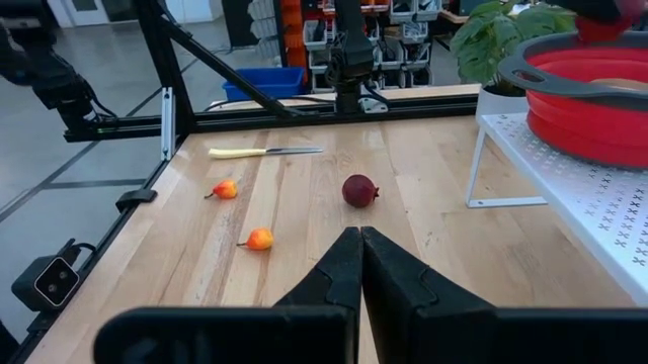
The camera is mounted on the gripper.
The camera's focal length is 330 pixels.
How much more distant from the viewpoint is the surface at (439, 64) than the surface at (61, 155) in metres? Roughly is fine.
About 0.5 metres.

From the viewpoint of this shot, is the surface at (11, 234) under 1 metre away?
No.

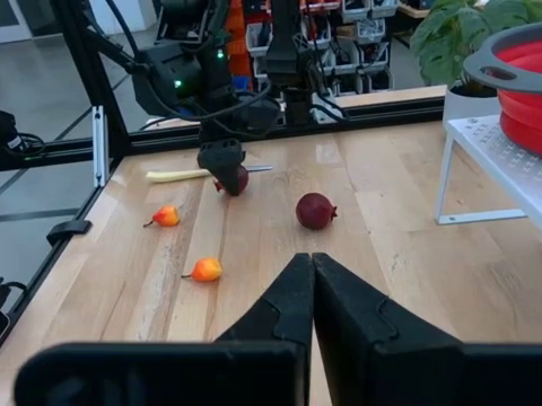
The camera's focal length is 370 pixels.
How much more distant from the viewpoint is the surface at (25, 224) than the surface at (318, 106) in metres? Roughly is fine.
About 1.3 metres.

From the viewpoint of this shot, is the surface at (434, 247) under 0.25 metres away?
No.

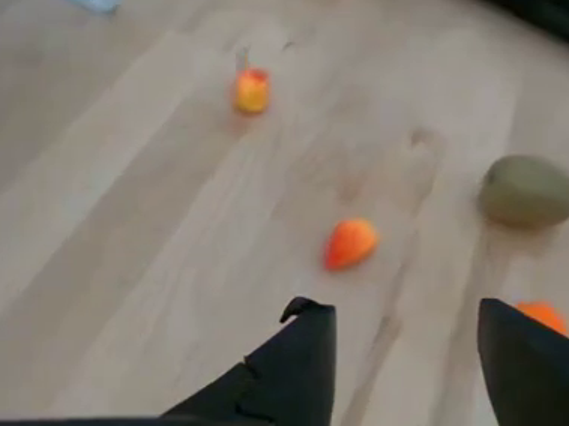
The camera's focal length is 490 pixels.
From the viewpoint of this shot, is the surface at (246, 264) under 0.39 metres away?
Yes.

